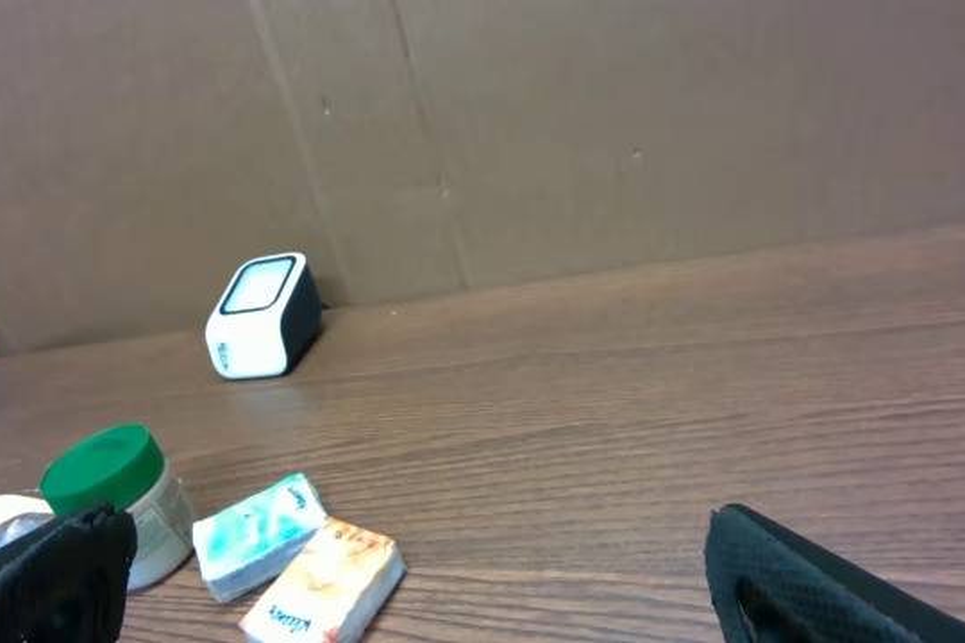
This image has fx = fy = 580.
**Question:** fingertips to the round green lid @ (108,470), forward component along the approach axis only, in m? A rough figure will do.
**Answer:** approx. 0.20 m

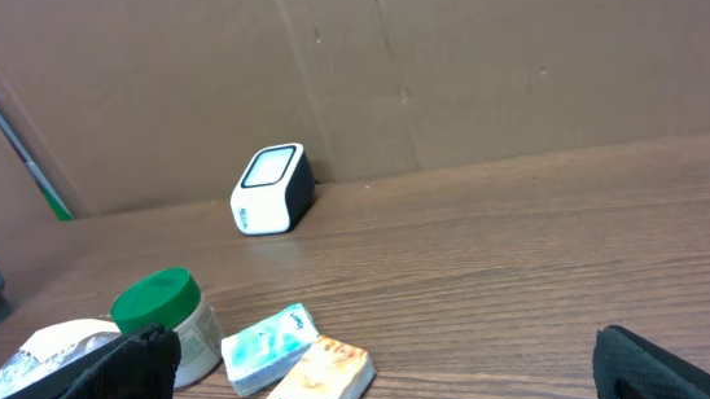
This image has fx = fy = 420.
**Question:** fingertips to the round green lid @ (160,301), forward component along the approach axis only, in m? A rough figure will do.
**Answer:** approx. 0.20 m

